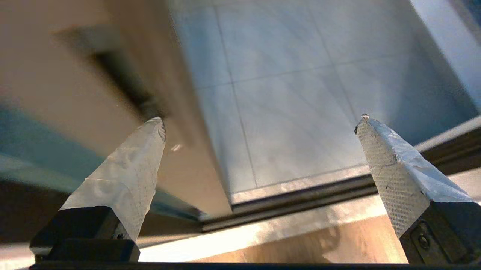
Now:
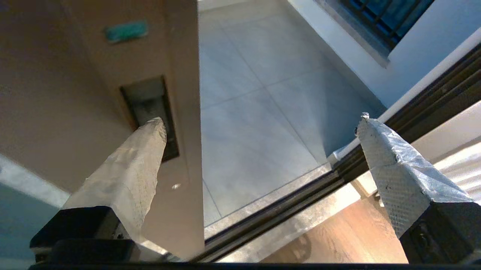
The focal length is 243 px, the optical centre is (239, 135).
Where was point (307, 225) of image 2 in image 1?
[341, 218]
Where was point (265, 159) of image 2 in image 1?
[314, 141]
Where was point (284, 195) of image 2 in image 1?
[325, 182]
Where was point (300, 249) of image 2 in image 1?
[327, 239]
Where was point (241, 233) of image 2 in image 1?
[271, 207]
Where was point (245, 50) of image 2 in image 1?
[322, 20]
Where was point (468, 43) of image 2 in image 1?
out of view
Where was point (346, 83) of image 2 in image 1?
[434, 76]
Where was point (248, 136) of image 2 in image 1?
[302, 114]
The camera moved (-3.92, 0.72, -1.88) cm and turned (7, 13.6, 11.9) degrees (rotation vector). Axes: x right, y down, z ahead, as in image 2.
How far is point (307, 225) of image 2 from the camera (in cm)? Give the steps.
In image 1: (341, 218)
Lens distortion: small
Corrected for the turn = (341, 218) rotated by (-7, -13.6, -11.9) degrees = (298, 228)
Shift in x = 298 - 307 = -9 px, too small to triangulate
Estimated depth ~ 112.2 cm
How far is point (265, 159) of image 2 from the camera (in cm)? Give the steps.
In image 1: (314, 141)
Lens distortion: small
Corrected for the turn = (314, 141) rotated by (-7, -13.6, -11.9) degrees = (257, 161)
Shift in x = 257 - 265 = -8 px, too small to triangulate
Estimated depth ~ 130.4 cm
